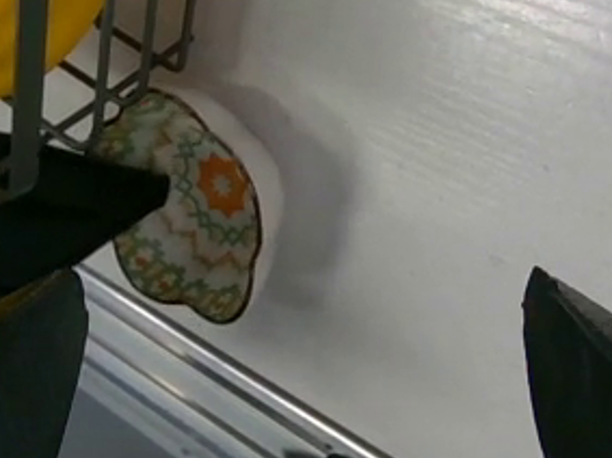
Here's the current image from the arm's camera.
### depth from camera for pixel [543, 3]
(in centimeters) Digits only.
25.4

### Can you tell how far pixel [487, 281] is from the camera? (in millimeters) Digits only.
309

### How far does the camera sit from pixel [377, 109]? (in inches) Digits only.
12.1

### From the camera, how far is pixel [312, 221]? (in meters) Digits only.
0.350

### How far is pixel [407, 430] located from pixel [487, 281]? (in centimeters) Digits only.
9.1

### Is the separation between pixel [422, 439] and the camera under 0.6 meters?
Yes

